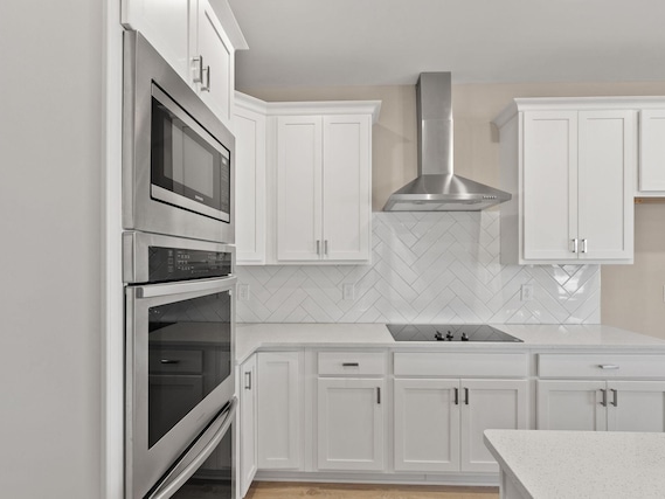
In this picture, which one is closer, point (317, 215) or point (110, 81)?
point (110, 81)

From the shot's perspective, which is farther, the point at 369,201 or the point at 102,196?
the point at 369,201

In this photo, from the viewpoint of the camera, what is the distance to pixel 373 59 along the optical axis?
9.15 ft

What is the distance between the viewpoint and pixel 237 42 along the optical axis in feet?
6.13

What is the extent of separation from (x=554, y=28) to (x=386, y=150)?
123 cm

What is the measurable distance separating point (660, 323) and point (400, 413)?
2.04m

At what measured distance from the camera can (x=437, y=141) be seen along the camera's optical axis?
9.96 ft

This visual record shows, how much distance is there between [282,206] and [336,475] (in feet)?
5.44

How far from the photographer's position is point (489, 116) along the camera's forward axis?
3179 mm

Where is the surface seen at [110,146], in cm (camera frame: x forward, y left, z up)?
(88, 43, 20)

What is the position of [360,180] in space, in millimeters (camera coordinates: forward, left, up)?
(2900, -180, 442)

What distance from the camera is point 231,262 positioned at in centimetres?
170

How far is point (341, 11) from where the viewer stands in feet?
7.38

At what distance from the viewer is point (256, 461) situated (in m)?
2.57

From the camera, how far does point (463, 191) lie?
105 inches

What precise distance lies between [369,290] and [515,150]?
4.36 feet

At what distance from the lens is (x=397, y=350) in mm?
2567

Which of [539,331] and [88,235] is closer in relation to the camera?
[88,235]

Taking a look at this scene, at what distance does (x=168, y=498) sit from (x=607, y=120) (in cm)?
303

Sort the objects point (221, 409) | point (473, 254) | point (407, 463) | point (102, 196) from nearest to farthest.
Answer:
point (102, 196)
point (221, 409)
point (407, 463)
point (473, 254)

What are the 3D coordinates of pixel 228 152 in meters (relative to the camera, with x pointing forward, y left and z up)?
(1.68, 0.39, 0.36)

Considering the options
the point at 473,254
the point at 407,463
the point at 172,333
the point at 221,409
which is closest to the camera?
the point at 172,333

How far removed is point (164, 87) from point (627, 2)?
2.28 metres
